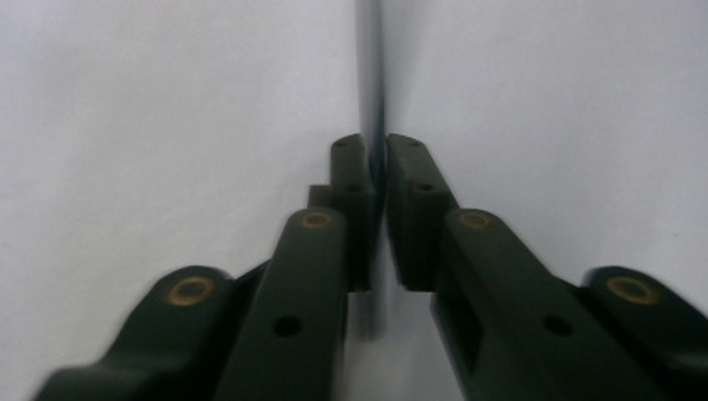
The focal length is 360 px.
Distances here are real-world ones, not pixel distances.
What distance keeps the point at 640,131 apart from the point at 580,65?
0.091ft

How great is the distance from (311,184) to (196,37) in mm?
59

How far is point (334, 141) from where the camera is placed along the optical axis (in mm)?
110

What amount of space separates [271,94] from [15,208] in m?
0.083

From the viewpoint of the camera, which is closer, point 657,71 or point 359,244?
point 359,244

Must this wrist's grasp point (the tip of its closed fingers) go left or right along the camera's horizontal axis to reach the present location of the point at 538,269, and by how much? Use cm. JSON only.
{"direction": "right", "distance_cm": 2.9}

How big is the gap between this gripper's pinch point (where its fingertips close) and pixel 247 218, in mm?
38

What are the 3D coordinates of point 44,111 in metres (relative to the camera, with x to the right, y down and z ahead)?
(-0.095, -0.028, 0.110)

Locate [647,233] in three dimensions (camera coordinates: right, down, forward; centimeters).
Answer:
(9.0, 1.0, 11.0)

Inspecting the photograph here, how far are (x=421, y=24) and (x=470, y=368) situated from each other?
0.325ft

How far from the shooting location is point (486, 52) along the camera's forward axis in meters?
0.114

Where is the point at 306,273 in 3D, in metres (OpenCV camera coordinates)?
(-0.009, 0.013, 0.065)

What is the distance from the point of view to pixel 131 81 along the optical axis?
11.2 cm

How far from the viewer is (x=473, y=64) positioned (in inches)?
4.48

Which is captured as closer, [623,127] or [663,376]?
[663,376]

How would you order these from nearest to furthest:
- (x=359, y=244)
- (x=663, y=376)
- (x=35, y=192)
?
1. (x=663, y=376)
2. (x=359, y=244)
3. (x=35, y=192)

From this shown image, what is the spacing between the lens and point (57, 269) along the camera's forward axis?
10.6 centimetres

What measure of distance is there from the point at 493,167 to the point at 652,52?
6.5 cm

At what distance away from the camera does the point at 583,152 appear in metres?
0.112

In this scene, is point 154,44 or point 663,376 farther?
point 154,44

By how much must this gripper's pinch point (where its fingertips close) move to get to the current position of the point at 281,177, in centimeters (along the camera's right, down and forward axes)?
(-2.7, -0.2, 0.2)

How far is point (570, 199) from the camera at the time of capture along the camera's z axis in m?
0.110

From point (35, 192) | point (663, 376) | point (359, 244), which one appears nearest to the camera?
point (663, 376)

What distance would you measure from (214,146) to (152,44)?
0.126ft

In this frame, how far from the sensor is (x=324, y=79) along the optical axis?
112 mm

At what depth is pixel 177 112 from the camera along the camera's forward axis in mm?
111

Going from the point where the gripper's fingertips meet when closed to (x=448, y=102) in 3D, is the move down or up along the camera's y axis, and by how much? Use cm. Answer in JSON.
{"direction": "up", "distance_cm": 2.6}
